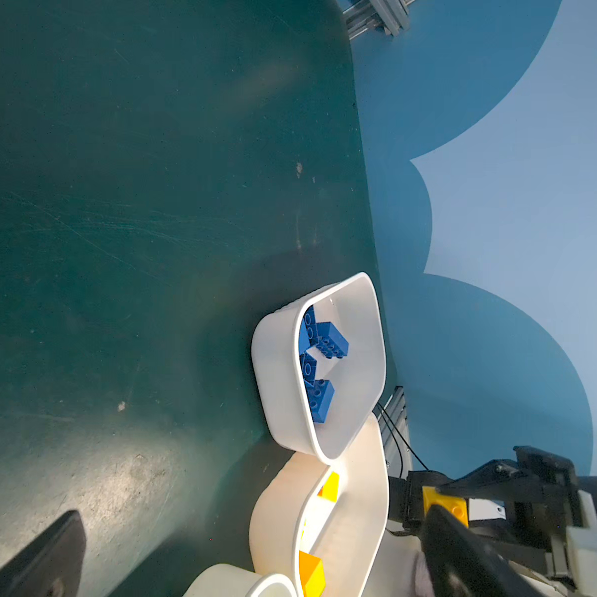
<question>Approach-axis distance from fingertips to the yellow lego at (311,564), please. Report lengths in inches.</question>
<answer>6.5 inches</answer>
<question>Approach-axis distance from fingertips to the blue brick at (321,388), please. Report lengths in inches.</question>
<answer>10.4 inches</answer>
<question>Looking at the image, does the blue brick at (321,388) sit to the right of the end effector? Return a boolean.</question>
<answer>true</answer>
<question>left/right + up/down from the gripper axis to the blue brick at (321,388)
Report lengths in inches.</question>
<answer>right by 3.3 inches, down by 6.2 inches</answer>
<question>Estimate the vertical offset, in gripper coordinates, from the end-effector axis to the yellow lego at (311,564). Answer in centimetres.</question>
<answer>down by 30.9 centimetres</answer>
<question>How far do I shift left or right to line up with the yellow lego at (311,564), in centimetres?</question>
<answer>right by 6.8 centimetres</answer>
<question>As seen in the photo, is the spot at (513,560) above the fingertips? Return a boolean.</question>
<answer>false</answer>
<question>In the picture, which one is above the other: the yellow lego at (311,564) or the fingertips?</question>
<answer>the fingertips</answer>
